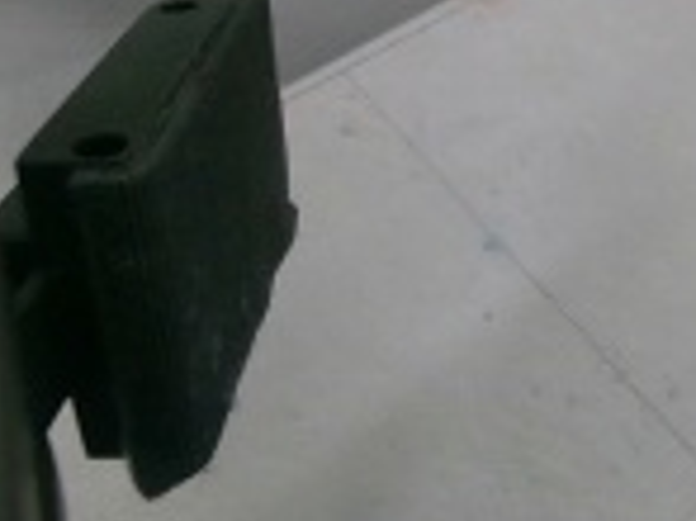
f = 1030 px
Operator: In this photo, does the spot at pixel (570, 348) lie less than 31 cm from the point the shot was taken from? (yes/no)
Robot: yes
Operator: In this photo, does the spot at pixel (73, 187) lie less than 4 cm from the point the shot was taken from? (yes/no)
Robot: no
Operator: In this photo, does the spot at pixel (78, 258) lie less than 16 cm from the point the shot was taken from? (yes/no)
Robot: yes
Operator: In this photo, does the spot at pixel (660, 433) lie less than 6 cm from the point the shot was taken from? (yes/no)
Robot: no
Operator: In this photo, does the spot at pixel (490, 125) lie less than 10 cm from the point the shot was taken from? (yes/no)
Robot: no
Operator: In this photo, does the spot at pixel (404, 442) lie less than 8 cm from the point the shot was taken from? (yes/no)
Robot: no
